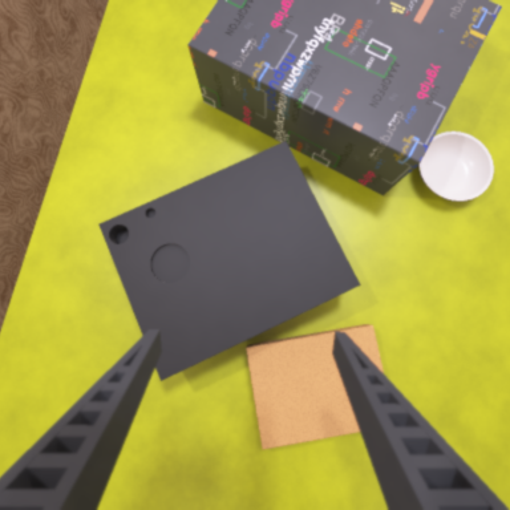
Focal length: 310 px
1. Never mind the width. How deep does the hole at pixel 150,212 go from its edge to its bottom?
around 0.8cm
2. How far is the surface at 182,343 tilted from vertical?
around 90 deg
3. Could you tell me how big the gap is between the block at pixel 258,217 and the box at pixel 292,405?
around 1.0cm
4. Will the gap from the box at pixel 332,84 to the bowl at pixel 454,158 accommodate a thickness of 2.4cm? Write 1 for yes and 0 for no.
0
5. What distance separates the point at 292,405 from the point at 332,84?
around 32.4cm
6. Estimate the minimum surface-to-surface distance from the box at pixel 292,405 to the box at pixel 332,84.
around 15.5cm
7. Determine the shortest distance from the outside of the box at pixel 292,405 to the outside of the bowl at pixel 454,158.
around 16.8cm
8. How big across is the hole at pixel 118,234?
around 2.0cm
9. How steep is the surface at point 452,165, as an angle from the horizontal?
around 1 deg
